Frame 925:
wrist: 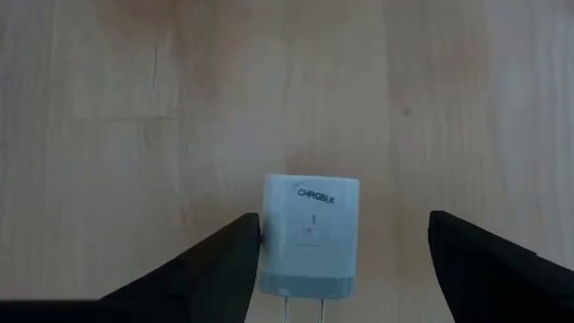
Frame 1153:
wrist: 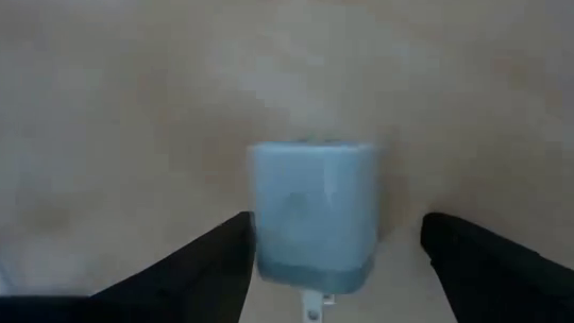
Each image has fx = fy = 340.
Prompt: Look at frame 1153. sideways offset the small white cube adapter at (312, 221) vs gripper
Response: Left by 1.0 centimetres.

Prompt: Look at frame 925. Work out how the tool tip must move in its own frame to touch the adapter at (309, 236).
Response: Left by 1.1 centimetres, down by 0.3 centimetres, back by 0.4 centimetres.

